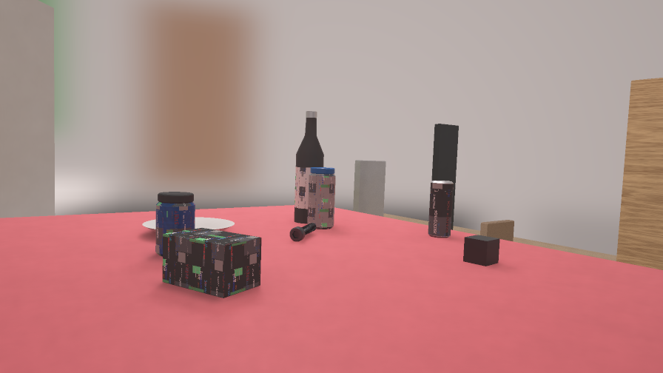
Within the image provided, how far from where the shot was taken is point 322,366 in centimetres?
41.0

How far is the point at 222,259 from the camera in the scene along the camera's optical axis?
1.922ft

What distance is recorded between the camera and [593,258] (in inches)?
36.25

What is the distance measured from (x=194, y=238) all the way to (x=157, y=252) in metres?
0.22

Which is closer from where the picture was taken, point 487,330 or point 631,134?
point 487,330

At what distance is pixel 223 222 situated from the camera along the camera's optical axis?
107.8cm

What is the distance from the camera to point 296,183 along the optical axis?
4.082 ft

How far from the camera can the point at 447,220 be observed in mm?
1086

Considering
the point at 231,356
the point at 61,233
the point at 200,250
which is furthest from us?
the point at 61,233

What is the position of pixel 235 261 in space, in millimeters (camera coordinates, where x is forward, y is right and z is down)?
(602, -125, 98)

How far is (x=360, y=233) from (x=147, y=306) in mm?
634

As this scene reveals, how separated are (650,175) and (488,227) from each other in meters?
0.89

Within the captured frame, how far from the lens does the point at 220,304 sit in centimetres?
56.5

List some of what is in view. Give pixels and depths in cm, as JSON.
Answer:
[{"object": "jar", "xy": [173, 214], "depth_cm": 78.6}, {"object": "can", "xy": [440, 209], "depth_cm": 108.3}, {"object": "bolt", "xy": [301, 232], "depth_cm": 97.3}, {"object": "box", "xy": [211, 261], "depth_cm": 59.6}]

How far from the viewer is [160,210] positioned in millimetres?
789

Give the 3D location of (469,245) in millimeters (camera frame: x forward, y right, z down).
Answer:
(841, 252, 107)

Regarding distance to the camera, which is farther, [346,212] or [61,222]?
[346,212]

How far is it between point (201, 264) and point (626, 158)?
7.994 feet
